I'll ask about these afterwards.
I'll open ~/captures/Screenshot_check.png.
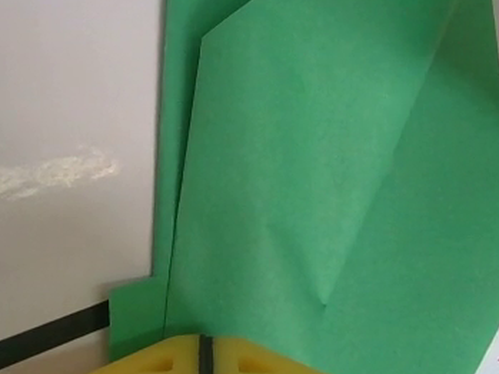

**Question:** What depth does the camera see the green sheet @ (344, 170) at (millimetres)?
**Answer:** roughly 111mm

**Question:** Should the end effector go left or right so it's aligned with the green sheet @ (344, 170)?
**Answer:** right

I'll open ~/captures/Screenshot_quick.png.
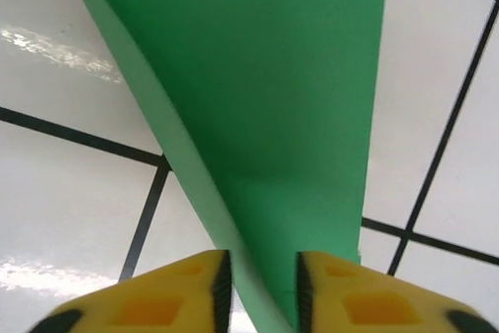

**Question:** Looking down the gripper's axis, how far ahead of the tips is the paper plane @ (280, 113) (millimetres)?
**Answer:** roughly 51mm

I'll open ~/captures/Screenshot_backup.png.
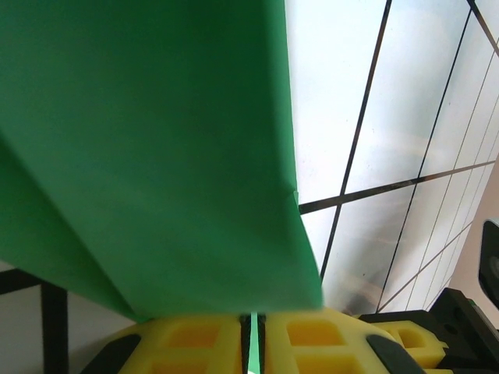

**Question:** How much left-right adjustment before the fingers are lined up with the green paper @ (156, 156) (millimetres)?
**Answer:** left by 19mm

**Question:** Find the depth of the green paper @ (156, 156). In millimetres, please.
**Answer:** roughly 59mm

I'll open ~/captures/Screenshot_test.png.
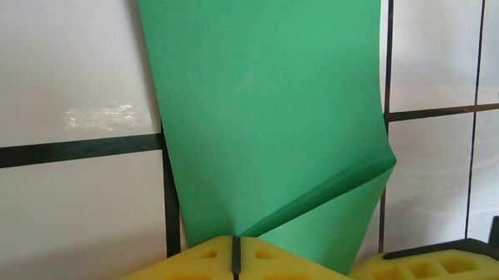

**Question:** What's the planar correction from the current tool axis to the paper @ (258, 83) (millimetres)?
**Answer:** right by 6mm, then up by 43mm

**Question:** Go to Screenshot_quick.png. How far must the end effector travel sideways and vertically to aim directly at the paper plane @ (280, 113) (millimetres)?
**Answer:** right by 6mm, then up by 17mm

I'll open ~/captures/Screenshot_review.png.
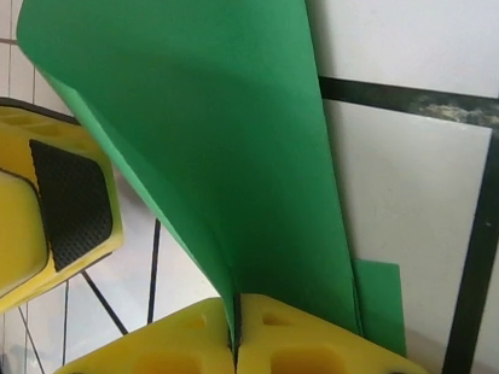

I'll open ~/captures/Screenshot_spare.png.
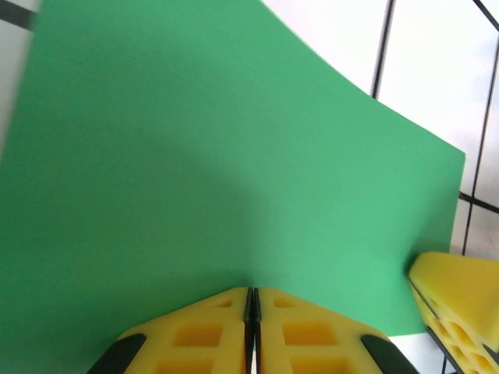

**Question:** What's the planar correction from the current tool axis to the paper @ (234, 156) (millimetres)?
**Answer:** left by 5mm, then up by 41mm

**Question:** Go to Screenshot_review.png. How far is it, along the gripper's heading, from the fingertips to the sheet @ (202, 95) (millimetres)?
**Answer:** roughly 35mm

